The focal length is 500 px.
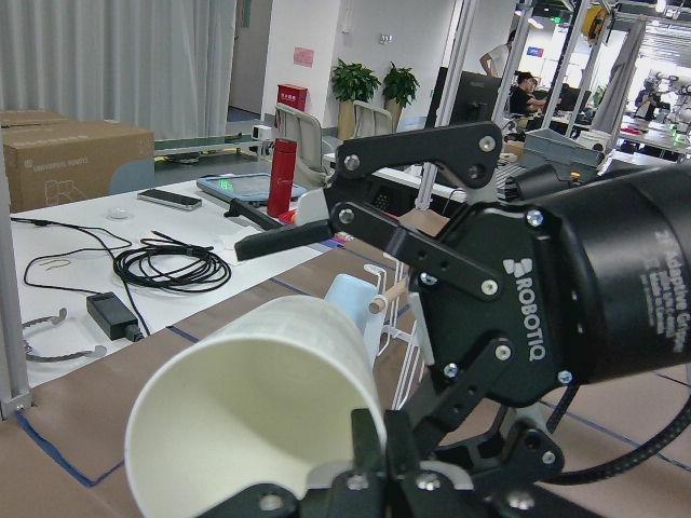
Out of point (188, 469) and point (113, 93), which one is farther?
point (113, 93)

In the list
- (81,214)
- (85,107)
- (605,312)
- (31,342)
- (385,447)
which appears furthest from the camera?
(85,107)

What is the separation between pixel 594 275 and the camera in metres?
0.164

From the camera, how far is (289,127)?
8.513 ft

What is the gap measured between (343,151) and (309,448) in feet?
0.400

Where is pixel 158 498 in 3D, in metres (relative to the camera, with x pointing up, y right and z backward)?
(-0.073, -0.059, -0.154)

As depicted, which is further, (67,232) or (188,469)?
(67,232)

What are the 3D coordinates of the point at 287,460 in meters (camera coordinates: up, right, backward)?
(-0.081, -0.025, -0.204)

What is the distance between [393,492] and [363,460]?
0.41 inches

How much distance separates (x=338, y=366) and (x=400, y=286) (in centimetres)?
45.8

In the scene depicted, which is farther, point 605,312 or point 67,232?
point 67,232

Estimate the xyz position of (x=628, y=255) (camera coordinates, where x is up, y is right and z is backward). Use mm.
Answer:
(2, 92, -163)

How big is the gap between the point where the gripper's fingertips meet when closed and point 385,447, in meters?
0.027

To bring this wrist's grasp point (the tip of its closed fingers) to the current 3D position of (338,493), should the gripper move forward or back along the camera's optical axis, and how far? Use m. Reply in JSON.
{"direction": "back", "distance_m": 0.051}

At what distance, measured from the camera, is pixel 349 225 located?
0.182 metres

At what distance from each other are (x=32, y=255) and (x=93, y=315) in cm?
28.7

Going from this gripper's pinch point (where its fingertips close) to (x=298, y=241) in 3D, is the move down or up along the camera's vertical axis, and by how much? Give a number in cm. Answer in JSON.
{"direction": "up", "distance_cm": 6.5}

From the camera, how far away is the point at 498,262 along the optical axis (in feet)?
0.604

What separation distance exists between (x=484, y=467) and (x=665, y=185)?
125mm

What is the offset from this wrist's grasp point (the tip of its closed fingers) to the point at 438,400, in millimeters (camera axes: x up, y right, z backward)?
(4, 22, -30)

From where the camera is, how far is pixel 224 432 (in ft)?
0.645

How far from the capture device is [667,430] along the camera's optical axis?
0.693ft

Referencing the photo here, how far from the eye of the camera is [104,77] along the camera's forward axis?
3.637 m

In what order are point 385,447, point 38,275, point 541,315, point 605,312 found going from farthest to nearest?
point 38,275 → point 541,315 → point 605,312 → point 385,447

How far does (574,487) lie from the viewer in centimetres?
59.2

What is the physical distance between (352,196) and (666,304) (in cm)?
11.1

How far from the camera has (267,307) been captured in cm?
20.5
